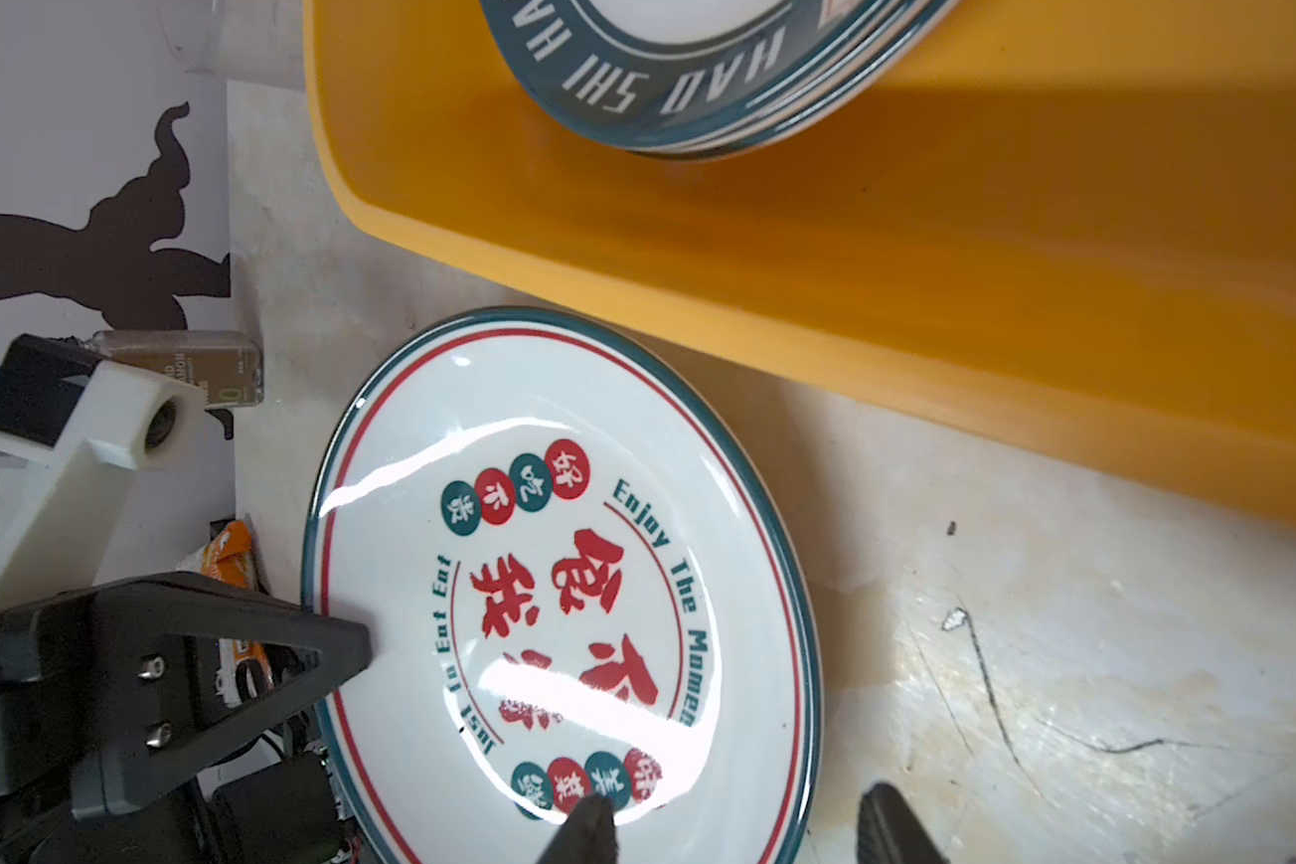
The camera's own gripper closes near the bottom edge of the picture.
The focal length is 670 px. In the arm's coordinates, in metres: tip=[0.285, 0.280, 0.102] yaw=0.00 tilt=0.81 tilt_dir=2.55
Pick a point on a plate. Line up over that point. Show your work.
Plate: at (561, 621)
Spot straight below the gripper: (967, 648)
Error right in the picture ≈ -0.127 m
Error up in the picture ≈ -0.012 m, after correcting for the viewing angle (in raw pixels, the point is above the landing spot)
Picture right, in the arm's axes = (cos(yaw), sin(yaw)) = (cos(0.00), sin(0.00)) = (1.000, 0.000)
Picture up, in the arm's axes = (-sin(yaw), cos(yaw)) = (0.000, 1.000)
Move = error right · picture right + error up · picture up = -0.127 · (1.000, 0.000) + (-0.012) · (0.000, 1.000) = (-0.127, -0.012) m
Target = tip + move = (0.285, 0.280) + (-0.127, -0.012) = (0.158, 0.268) m
Distance to move = √((-0.127)² + (-0.012)²) = 0.128 m
Lined up before moving (within 0.02 m)? 0.128 ≥ 0.02, so no
